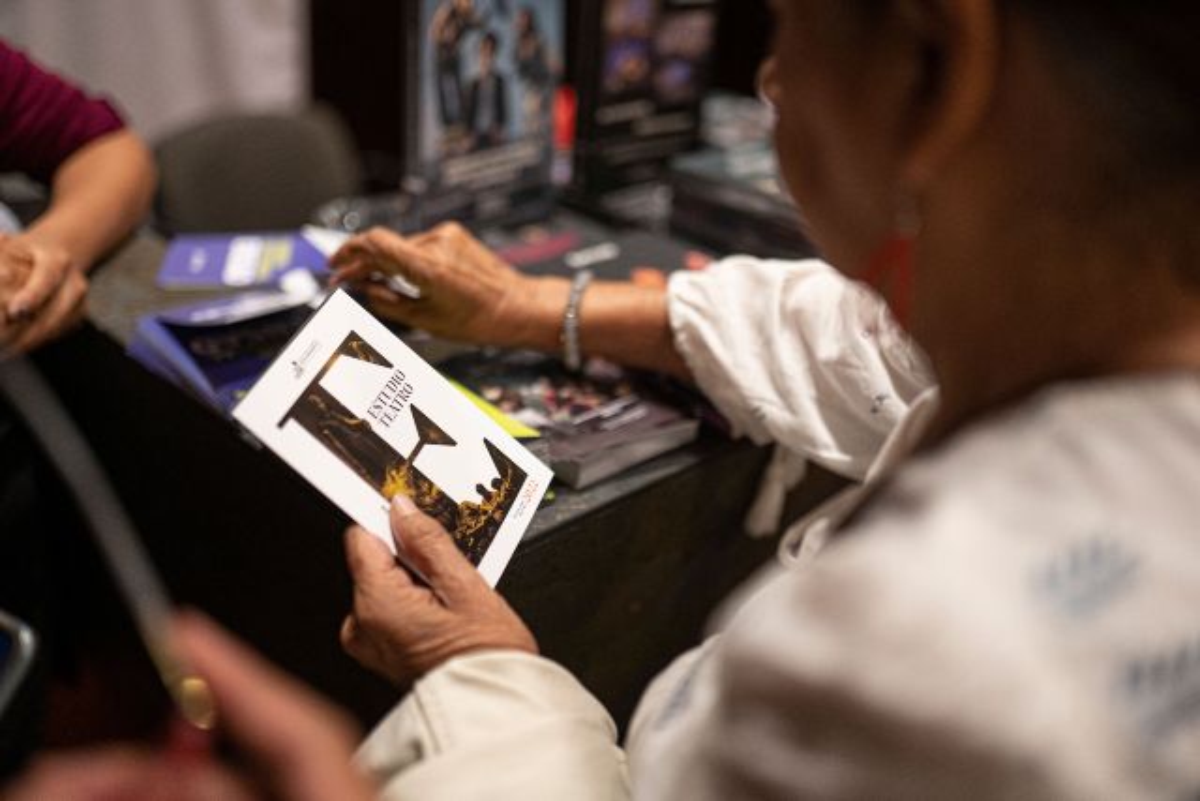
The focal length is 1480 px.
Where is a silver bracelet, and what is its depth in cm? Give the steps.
Location: (574, 321)
Endpoints: (569, 368), (580, 271)
Span in pixels = sqrt((580 - 569)^2 + (368 - 271)^2) = 98 px
True span: about 7.7 cm
Depth = focal length * true span / span in pixels = 1480 * 7.7 / 98 = 116.3 cm
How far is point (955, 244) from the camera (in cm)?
72.9
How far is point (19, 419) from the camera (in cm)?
125.5
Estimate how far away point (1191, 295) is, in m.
0.701
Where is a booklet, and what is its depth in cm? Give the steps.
Location: (394, 434)
Endpoints: (278, 359), (525, 524)
Span in pixels = sqrt((525 - 278)^2 + (524 - 359)^2) = 297 px
True span: about 19.4 cm
Depth = focal length * true span / span in pixels = 1480 * 19.4 / 297 = 96.7 cm
